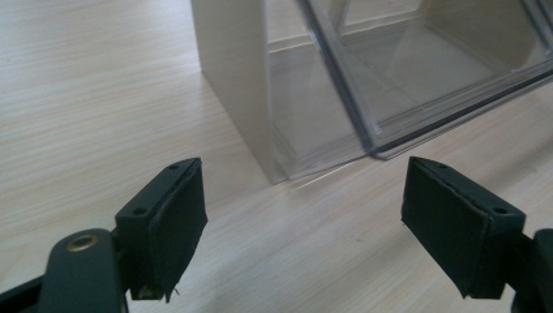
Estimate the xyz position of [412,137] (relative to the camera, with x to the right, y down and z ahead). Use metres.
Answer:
(0.048, -0.007, 0.099)

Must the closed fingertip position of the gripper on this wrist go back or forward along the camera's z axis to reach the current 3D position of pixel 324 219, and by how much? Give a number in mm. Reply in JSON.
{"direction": "forward", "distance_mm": 49}

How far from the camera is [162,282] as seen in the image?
70 mm

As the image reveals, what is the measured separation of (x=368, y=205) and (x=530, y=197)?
0.11m

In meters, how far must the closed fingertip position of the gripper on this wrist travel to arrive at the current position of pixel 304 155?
0.07

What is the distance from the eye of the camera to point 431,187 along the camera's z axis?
8.5 centimetres

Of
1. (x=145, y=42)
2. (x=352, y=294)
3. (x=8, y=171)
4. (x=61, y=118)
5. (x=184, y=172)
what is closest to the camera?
(x=184, y=172)

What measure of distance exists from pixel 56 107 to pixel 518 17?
1.276ft

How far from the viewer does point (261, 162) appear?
17.7 cm

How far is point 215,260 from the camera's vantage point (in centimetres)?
14.3

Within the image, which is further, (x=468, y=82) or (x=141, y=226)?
(x=468, y=82)

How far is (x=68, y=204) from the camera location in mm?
154

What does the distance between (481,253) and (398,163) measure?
0.430ft

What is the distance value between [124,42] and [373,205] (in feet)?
0.81

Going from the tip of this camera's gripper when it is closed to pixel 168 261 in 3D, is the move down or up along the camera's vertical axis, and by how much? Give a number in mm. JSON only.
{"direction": "down", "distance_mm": 20}

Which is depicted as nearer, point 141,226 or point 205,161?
point 141,226

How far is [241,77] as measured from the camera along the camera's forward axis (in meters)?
0.16

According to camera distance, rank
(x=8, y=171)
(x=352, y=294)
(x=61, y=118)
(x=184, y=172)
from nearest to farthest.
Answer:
(x=184, y=172) < (x=352, y=294) < (x=8, y=171) < (x=61, y=118)

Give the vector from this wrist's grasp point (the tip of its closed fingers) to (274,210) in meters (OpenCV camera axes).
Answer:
(-0.011, 0.023, 0.049)

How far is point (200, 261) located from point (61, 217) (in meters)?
0.08

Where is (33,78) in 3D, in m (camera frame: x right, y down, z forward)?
(-0.183, -0.059, 0.211)

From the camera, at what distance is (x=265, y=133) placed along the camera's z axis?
156 millimetres

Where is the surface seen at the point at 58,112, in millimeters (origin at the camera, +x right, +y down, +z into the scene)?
(-150, -30, 193)

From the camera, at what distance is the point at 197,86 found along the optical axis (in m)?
0.22

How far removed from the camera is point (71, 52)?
9.19 inches

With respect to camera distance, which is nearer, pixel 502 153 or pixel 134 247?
pixel 134 247

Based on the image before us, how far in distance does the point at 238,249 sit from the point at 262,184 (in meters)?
0.04
